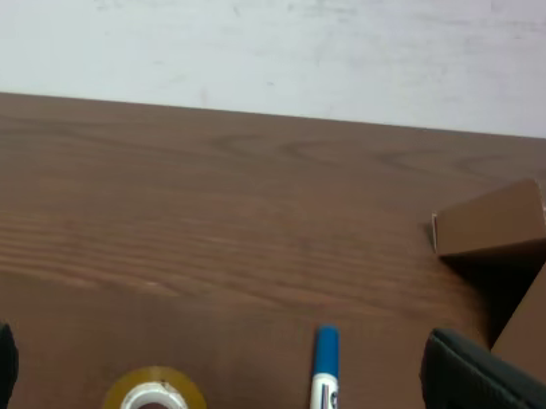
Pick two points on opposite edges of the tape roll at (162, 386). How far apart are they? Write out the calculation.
True size ≈ 5.3 cm
Edge pixels: (105, 400), (204, 400)
Size in the image = 204 − 105 = 99 px
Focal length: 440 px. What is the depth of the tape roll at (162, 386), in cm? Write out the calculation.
Distance = focal length × true size / size in the image = 440 × 5.3 / 99 = 23.6 cm
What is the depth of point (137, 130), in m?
0.544
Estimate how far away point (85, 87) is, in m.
0.604
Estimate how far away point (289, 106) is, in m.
0.585
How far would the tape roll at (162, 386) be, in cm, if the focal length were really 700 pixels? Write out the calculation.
Distance = focal length × true size / size in the image = 700 × 5.3 / 99 = 37.5 cm
